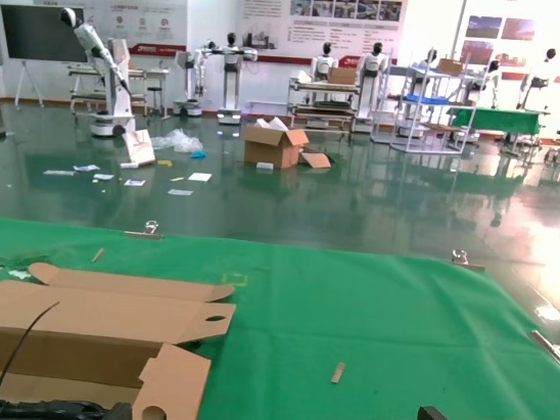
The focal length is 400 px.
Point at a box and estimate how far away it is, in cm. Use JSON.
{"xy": [272, 146], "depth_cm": 403.0}
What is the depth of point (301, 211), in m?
3.095
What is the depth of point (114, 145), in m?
4.401
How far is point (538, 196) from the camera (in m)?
3.688
